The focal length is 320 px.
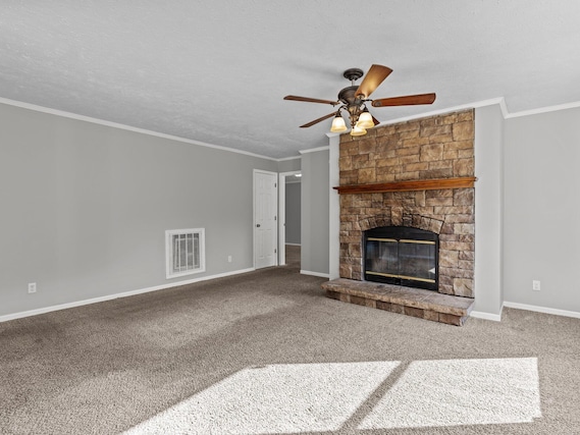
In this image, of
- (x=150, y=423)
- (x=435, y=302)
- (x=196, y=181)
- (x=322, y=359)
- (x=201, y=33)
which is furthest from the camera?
(x=196, y=181)

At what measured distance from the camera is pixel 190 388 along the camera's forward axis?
2.15 meters

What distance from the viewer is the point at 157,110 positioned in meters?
3.79

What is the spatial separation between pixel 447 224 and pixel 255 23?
304cm

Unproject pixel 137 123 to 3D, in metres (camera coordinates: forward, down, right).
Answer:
(4.34, -1.28, -2.09)

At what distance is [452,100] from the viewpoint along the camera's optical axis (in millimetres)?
3485

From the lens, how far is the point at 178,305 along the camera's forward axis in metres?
4.06

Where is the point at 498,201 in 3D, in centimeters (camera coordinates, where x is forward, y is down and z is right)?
(355, -18, 231)

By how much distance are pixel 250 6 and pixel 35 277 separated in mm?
3777

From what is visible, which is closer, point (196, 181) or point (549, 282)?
point (549, 282)

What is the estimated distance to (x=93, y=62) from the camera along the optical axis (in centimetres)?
258

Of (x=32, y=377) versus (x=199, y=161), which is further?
(x=199, y=161)

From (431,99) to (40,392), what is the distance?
3.41 m

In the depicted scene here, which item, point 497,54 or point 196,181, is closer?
point 497,54

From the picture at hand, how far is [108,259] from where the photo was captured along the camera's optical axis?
14.2 feet

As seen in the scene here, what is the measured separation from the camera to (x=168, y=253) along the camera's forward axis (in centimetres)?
502

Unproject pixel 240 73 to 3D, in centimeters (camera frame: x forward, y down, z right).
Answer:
(280, -127, -44)

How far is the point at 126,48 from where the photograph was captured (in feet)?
7.74

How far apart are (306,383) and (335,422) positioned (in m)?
0.43

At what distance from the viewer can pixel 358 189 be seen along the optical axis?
446 centimetres

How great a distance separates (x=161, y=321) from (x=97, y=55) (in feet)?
8.50

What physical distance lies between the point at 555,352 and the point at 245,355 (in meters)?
2.62

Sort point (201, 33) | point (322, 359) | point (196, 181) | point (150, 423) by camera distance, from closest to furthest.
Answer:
point (150, 423)
point (201, 33)
point (322, 359)
point (196, 181)
